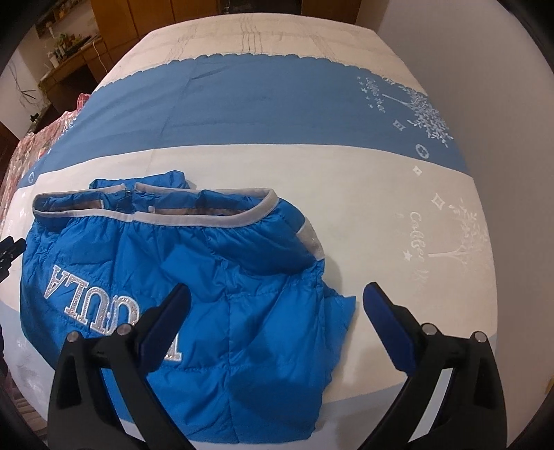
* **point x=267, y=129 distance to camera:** 29 centimeters
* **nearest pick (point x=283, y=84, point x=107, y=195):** point x=107, y=195
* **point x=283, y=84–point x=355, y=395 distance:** 50 centimeters
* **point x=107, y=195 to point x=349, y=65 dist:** 56 centimeters
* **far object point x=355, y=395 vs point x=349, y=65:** point x=349, y=65
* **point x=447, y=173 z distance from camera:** 30 centimeters
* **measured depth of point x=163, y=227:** 18 centimeters
